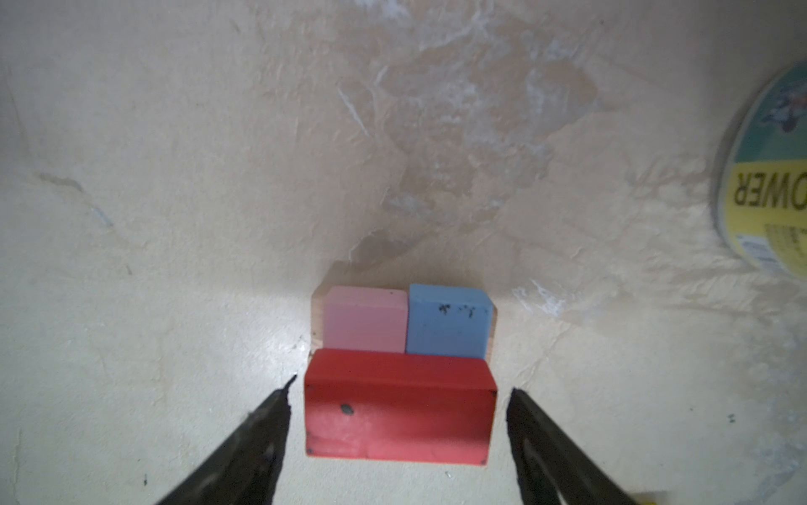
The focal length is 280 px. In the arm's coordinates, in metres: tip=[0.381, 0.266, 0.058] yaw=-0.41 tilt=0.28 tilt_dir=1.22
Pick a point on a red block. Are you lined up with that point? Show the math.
Red block: at (399, 415)
Going straight down, the gripper lands at: (396, 411)
Error right in the image ≈ 0.001 m
Error up in the image ≈ 0.003 m
Image right, in the arm's axes = (cos(yaw), sin(yaw)) = (cos(-0.41), sin(-0.41)) = (0.917, -0.399)
Image up, in the arm's axes = (-sin(yaw), cos(yaw)) = (0.399, 0.917)
Move = error right * image right + error up * image up = 0.001 * (0.917, -0.399) + 0.003 * (0.399, 0.917) = (0.002, 0.002) m
New position = tip + move = (0.381, 0.266) + (0.002, 0.002) = (0.383, 0.268) m
Length of the move = sqrt(0.002^2 + 0.002^2) = 0.003 m
Lined up (within 0.02 m)? 0.003 < 0.02, so yes
